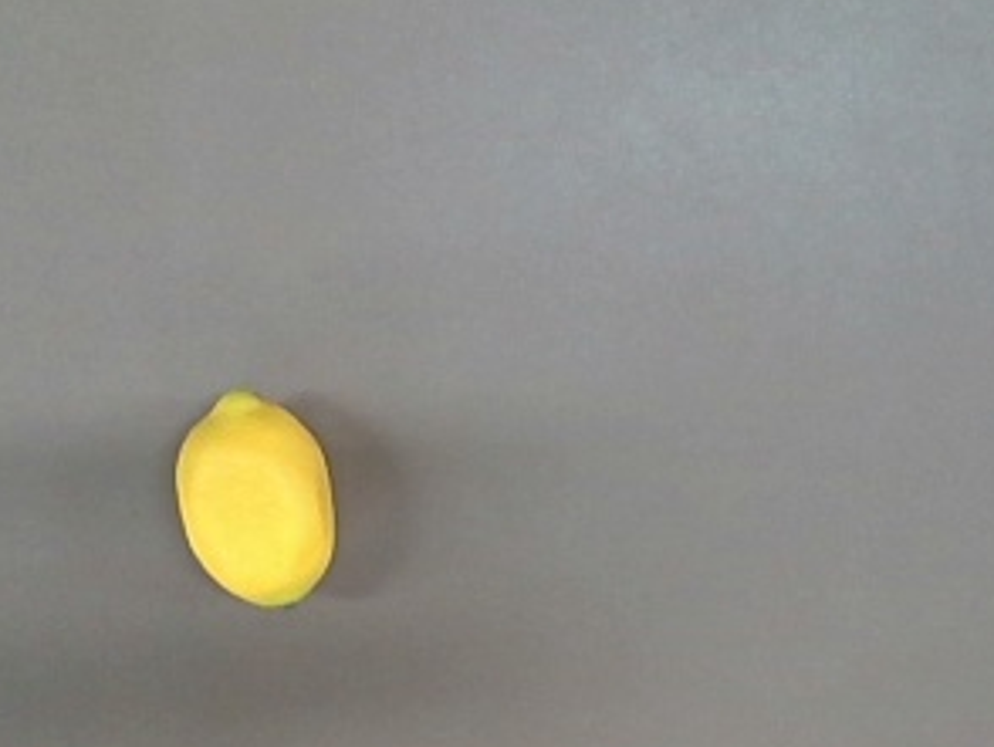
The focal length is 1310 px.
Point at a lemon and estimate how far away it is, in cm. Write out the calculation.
Location: (255, 501)
Edge pixels: (255, 397), (255, 603)
Size in pixels = 603 − 397 = 206 px
Real size ≈ 8.4 cm
Depth = focal length × real size ÷ size in pixels = 1310 × 8.4 ÷ 206 = 53.4 cm
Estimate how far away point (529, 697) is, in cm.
59.9
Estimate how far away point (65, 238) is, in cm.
56.0
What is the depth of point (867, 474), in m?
0.572
